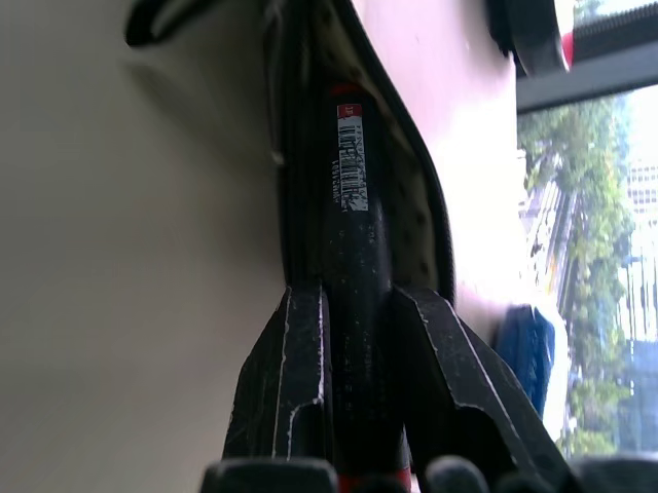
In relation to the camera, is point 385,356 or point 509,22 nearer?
point 385,356

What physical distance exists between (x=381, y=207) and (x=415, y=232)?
0.042ft

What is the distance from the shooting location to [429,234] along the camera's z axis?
11.1 cm

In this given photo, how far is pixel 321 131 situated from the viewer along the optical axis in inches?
4.59

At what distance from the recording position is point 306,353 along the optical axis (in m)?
0.06

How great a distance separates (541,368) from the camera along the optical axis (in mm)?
397

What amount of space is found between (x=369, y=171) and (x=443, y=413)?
6.5cm

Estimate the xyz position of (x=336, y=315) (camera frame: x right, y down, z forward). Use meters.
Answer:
(0.003, 0.015, 0.087)

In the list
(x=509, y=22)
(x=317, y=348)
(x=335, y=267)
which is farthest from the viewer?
(x=509, y=22)

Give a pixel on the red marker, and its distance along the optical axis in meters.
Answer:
(350, 205), 0.104 meters

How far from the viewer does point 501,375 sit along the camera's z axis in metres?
0.06

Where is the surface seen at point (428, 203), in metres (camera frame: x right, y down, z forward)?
(0.029, -0.012, 0.112)

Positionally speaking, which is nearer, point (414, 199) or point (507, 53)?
point (414, 199)

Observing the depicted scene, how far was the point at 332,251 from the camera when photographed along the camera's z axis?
0.322 feet

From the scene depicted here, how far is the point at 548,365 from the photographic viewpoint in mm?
399

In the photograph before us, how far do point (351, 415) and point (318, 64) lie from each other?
0.10m

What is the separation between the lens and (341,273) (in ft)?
0.31

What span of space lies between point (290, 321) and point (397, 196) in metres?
0.06
